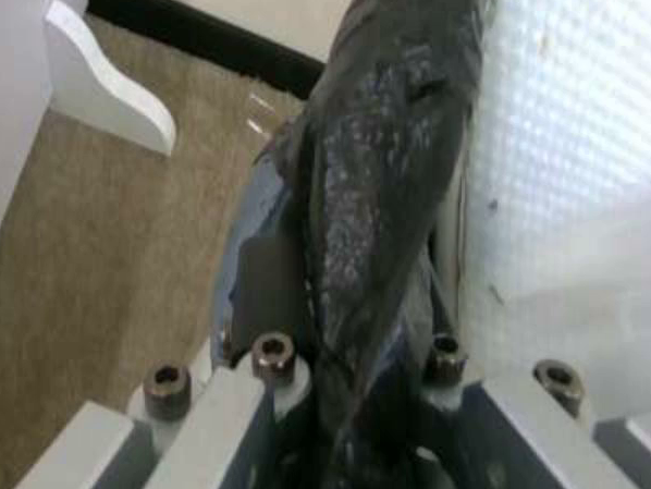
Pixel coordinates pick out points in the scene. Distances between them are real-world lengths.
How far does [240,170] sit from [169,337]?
0.168 metres

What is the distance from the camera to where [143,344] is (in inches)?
19.17

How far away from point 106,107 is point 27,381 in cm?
21.3

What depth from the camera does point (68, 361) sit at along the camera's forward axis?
455 mm

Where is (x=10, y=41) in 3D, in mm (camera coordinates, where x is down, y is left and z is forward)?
(-116, 241, 384)

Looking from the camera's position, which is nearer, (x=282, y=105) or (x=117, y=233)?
(x=117, y=233)

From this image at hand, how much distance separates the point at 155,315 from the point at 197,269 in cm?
5.7

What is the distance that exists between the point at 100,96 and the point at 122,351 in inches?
7.55

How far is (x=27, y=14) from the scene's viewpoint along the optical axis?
406 mm

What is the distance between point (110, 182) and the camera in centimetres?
52.8

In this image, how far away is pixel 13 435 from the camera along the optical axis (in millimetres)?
418

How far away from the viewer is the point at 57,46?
1.552ft

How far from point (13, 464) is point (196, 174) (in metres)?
0.271

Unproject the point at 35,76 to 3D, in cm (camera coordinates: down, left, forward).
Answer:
(-11.3, 26.1, 45.5)

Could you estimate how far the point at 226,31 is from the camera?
1.969ft

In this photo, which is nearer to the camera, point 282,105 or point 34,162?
point 34,162

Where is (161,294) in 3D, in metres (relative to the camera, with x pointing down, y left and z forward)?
(0.036, 0.160, 0.510)

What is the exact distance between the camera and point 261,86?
0.640m

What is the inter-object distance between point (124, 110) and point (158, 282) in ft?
0.446

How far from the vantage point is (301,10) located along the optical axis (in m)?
0.577
